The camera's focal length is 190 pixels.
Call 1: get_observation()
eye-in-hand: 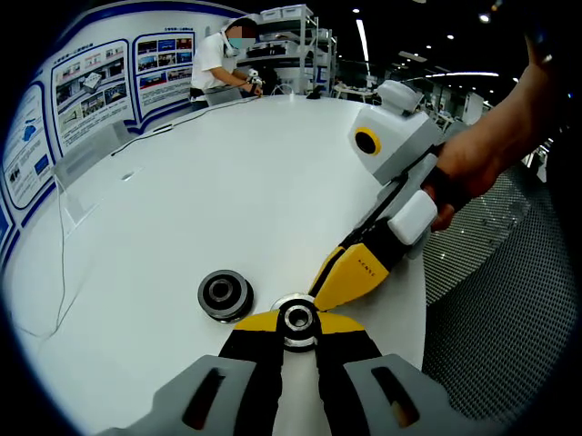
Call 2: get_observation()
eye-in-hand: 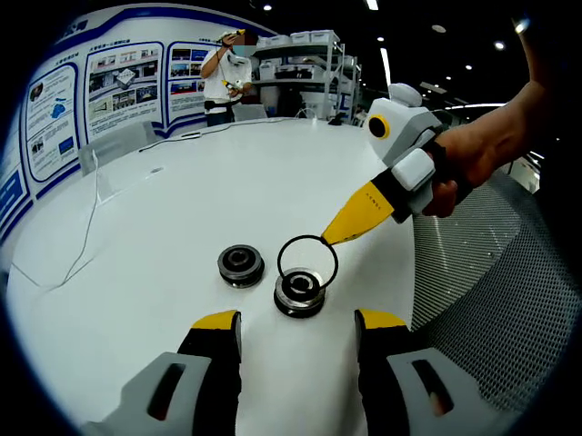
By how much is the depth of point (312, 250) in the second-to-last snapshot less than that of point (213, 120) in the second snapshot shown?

1171 millimetres

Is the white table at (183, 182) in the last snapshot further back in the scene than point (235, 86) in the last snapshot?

no

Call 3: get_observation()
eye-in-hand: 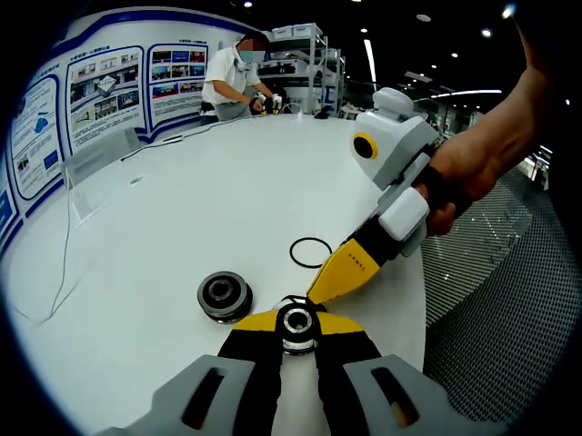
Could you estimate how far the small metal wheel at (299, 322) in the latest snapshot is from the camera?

approximately 115 millimetres

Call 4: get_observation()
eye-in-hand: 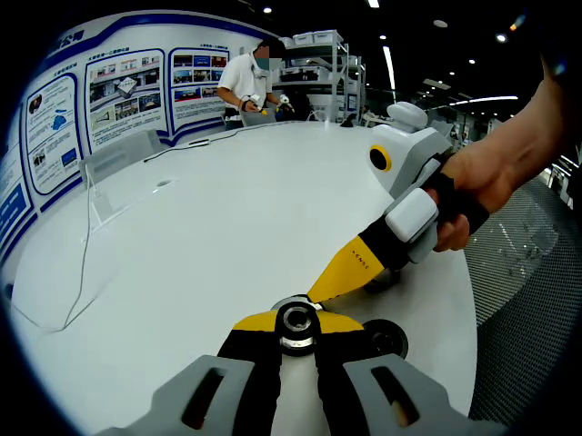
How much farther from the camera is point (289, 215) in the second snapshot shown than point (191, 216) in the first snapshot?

45 millimetres

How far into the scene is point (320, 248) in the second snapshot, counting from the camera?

approximately 217 millimetres

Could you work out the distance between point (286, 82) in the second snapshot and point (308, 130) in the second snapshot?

approximately 1753 millimetres

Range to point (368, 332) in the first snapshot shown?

approximately 126 millimetres

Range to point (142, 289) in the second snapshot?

approximately 143 millimetres

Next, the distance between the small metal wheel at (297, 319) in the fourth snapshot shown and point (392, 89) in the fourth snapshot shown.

approximately 6612 millimetres

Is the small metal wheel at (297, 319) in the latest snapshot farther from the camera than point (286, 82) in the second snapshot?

no

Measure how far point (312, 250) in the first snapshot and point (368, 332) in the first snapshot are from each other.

approximately 96 millimetres

